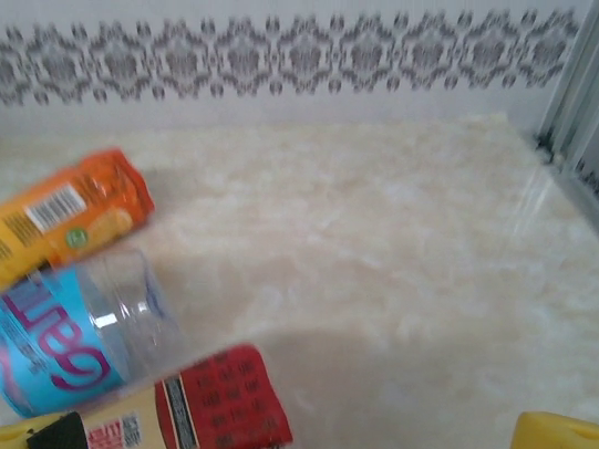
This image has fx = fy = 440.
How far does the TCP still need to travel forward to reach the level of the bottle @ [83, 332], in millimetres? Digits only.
104
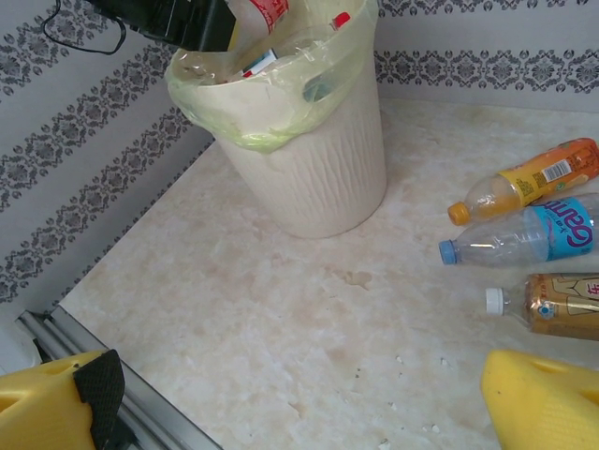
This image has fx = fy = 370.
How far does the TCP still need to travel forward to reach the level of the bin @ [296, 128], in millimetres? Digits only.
357
